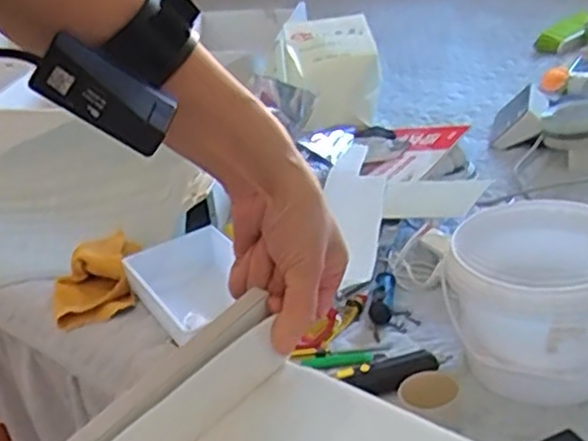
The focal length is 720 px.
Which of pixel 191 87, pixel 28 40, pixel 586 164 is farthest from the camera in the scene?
pixel 586 164

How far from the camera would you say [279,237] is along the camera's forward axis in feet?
1.409

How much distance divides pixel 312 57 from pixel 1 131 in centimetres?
62.9

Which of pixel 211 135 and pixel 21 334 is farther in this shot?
pixel 21 334

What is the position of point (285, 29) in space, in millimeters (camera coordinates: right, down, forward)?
(-18, -408, 1537)

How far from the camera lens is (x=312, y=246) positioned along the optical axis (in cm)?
42.8

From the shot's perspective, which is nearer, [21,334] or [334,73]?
[21,334]

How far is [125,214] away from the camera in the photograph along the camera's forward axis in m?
1.272

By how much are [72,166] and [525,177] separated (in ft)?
2.716

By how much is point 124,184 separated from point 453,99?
0.726 m

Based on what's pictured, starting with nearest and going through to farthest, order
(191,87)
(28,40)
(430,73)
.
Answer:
(28,40) → (191,87) → (430,73)

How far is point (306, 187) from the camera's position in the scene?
0.423 m

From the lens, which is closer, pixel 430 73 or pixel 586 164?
pixel 586 164

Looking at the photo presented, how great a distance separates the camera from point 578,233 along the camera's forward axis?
2.724 ft

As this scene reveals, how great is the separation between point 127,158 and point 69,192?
5.39 inches

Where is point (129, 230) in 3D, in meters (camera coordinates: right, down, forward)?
(-0.275, 0.018, 1.214)

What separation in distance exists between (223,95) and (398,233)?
2.379ft

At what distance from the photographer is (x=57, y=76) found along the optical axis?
359mm

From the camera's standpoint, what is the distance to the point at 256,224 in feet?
1.433

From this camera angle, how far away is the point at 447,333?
35.25 inches

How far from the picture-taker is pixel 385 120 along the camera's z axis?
1.513 m

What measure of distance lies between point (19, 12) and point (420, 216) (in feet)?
2.620

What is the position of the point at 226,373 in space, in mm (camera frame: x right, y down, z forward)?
(-41, 93, 439)
